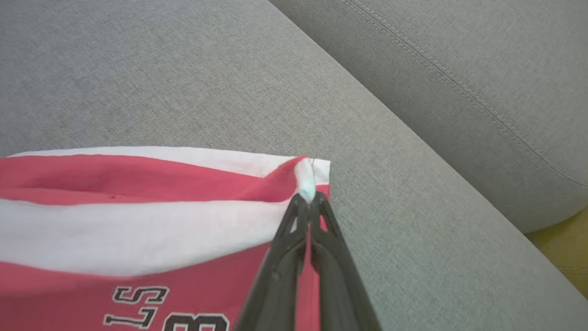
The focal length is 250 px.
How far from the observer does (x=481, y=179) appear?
320 mm

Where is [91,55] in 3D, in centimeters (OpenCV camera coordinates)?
(-16.6, -9.0, 21.3)

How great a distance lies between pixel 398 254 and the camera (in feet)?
0.572

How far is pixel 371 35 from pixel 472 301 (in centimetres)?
31.2

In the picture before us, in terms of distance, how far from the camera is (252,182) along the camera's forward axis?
17.4cm

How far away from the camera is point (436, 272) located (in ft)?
0.567

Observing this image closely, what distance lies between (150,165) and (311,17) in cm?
30.9

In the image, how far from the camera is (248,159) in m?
0.186

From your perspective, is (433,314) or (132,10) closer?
(433,314)

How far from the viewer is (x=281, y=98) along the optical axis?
218 mm

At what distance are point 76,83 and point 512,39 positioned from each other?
0.458 meters

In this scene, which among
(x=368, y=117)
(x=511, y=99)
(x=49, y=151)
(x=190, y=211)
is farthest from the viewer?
(x=511, y=99)

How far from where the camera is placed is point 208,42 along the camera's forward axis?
0.765 ft

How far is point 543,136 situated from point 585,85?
0.321 feet

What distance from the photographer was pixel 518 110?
282 mm

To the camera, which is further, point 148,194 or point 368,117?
point 368,117

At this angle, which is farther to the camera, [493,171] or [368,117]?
[493,171]

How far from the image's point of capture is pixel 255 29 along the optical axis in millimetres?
249

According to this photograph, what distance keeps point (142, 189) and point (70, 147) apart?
2.63 inches

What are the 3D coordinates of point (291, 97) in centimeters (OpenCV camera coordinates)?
(-0.2, -5.8, 22.0)

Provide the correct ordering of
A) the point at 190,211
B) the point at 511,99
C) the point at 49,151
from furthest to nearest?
the point at 511,99
the point at 49,151
the point at 190,211

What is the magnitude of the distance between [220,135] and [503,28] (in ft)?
1.188

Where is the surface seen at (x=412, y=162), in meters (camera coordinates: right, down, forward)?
(0.102, -0.002, 0.212)
